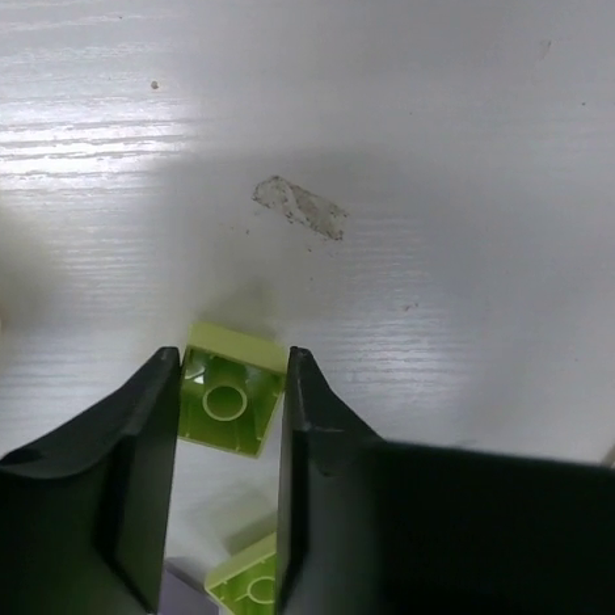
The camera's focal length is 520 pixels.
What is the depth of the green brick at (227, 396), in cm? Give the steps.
True size ≈ 3.5 cm
Endpoints: (215, 447), (243, 334)
Apparent size = sqrt((243 - 215)^2 + (447 - 334)^2) = 116 px
Distance = focal length * true size / apparent size = 520 * 3.5 / 116 = 15.7 cm
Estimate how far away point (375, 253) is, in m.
0.159
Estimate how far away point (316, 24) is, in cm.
13.6
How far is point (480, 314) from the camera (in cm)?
16.7
